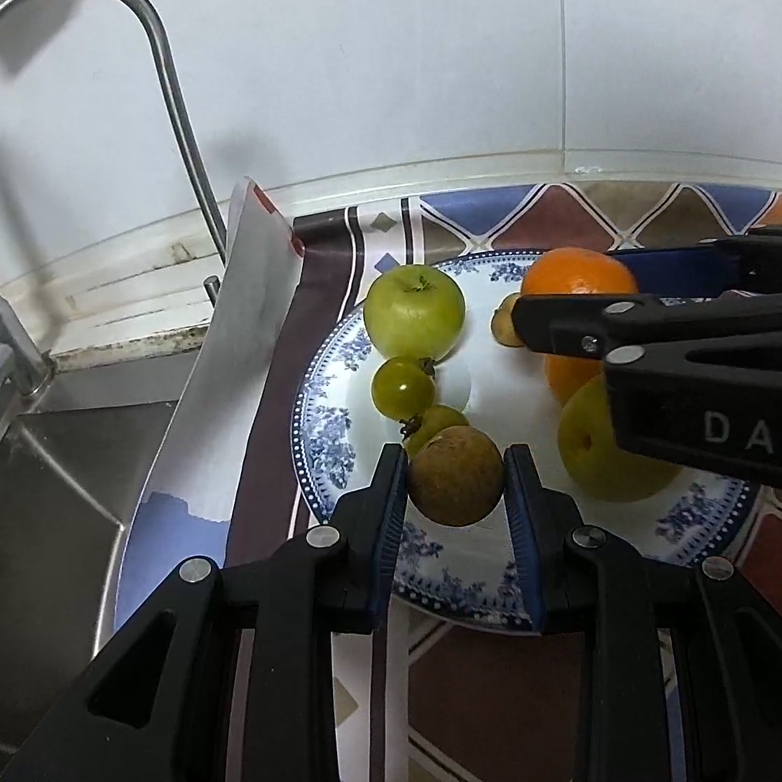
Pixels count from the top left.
Sliding a ruler held flat across the picture from its top edge downward, which of the round brown fruit at (457, 470) or the orange at (563, 271) does the ruler reach first?
A. the round brown fruit
B. the orange
B. the orange
If the picture were mirrored top-to-bottom, would the orange at (563, 271) then sit nearer the bottom edge than the round brown fruit at (457, 470)?
A. no
B. yes
B. yes
